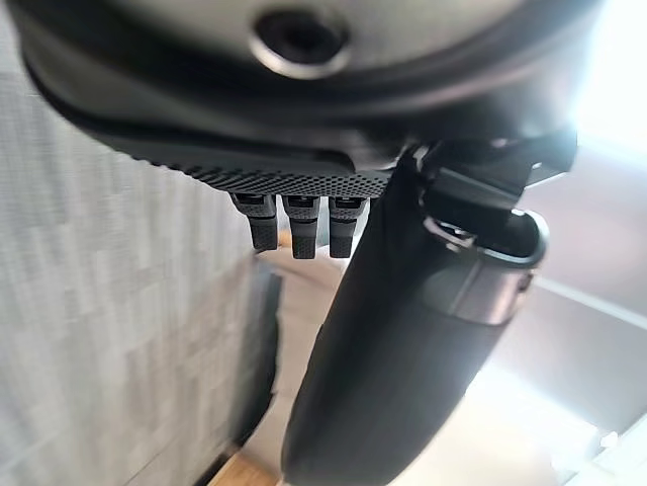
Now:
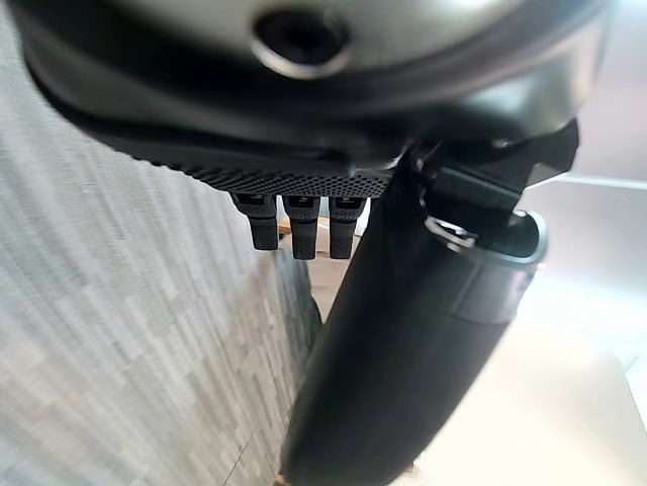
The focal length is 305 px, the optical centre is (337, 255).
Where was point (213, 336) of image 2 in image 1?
[167, 321]
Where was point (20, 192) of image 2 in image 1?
[44, 119]
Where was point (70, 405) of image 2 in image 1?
out of view
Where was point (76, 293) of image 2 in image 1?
[54, 230]
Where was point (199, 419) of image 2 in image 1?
[122, 406]
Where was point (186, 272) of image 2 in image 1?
[164, 248]
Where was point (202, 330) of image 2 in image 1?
[158, 311]
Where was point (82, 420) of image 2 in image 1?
[8, 364]
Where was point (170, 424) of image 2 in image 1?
[91, 401]
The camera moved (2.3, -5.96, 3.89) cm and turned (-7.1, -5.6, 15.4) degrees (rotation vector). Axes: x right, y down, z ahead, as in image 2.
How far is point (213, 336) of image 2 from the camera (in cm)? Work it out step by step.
Same point in image 1: (167, 321)
Lens distortion: small
Corrected for the turn = (167, 321) rotated by (7.1, 5.6, -15.4) degrees = (224, 316)
Parallax in y = 316 - 336 = -20 px
Pixels from centre = 316 - 255 = 61 px
Depth = (focal length × move down - pixels from centre × move ahead) / parallax = (305 × (-5.96) - 61 × 3.89) / (-20) = (-1817.8 - 237.29) / (-20) = -2055.09 / (-20) = 102.8 cm
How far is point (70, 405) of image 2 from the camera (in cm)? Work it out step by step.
Same point in image 1: out of view, so can't triangulate
Estimated depth ≈ 64.5 cm
